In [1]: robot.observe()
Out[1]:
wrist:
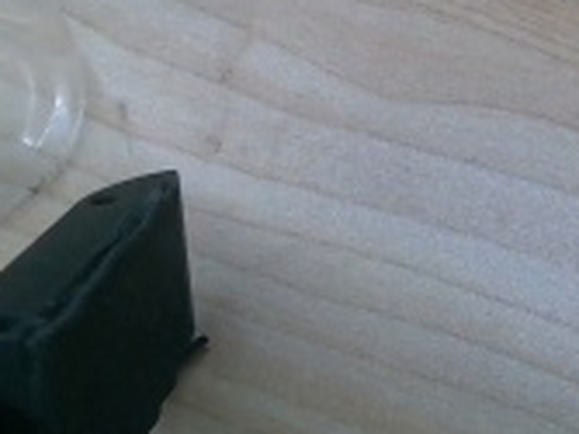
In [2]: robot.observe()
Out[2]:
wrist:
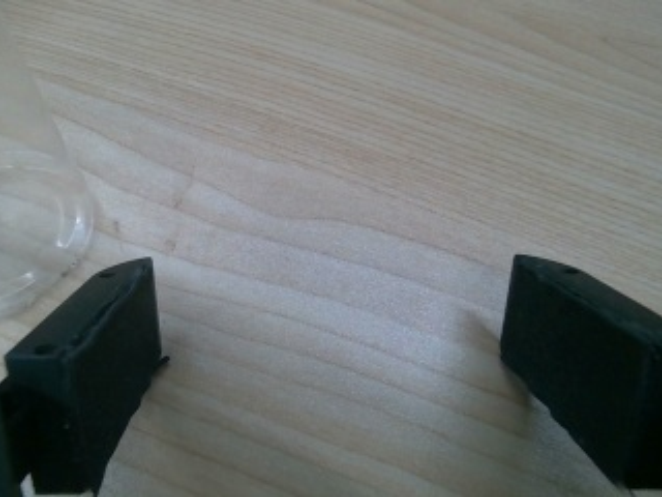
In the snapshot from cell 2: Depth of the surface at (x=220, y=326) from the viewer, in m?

about 0.106 m

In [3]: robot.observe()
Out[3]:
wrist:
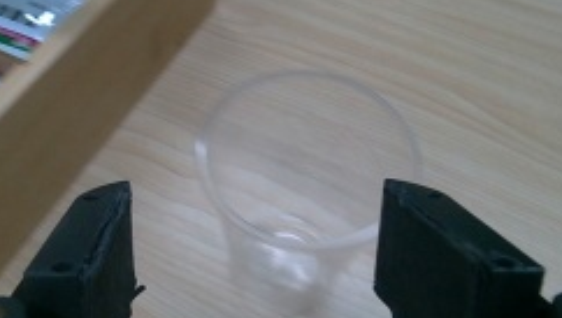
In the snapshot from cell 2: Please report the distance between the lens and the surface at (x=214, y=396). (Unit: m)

about 0.098 m

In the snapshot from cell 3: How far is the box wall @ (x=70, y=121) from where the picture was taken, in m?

about 0.234 m

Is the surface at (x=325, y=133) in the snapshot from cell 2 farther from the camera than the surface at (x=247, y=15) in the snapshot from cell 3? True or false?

false

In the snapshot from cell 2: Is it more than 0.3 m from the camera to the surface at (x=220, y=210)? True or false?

false

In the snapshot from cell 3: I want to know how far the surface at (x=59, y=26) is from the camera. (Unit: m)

about 0.217 m

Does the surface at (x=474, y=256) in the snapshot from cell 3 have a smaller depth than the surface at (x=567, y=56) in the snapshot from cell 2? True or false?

true

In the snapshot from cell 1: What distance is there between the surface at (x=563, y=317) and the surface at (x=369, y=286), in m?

about 0.028 m

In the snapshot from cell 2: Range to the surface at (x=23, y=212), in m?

about 0.116 m

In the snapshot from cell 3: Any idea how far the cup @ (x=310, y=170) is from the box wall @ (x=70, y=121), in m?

about 0.121 m

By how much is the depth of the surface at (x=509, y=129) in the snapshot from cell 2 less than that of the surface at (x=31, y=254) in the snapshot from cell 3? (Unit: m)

0.090 m

